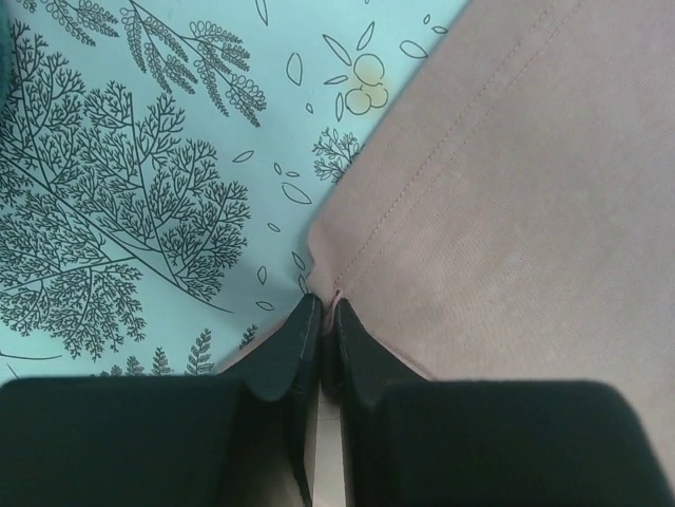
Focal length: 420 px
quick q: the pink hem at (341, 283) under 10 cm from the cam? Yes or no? no
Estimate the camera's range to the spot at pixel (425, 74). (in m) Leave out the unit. 0.126
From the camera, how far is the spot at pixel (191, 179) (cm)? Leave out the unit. 13.8
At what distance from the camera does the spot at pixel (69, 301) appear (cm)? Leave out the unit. 15.2
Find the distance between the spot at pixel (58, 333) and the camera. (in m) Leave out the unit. 0.157
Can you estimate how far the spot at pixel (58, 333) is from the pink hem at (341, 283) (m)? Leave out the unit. 0.110
